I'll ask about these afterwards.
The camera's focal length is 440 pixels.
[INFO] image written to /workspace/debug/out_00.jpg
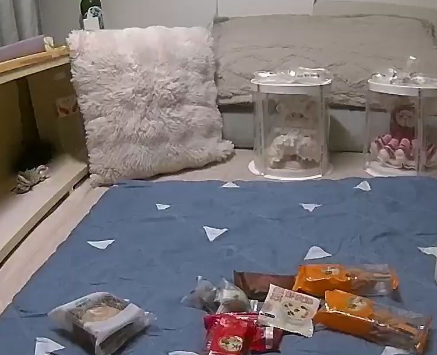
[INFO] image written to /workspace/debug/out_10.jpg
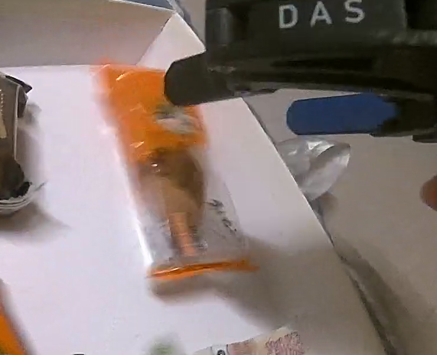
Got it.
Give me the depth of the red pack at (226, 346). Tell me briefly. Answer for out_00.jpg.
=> Close to 38.8 centimeters.
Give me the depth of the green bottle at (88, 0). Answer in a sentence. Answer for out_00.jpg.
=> Its depth is about 136.0 centimeters.
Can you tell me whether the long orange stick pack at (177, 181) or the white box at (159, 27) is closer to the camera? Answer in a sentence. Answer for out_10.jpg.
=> The long orange stick pack is closer to the camera.
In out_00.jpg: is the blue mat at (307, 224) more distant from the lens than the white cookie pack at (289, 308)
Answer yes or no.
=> Yes.
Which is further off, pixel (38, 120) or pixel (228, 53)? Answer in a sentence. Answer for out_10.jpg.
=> Pixel (38, 120) is the more distant one.
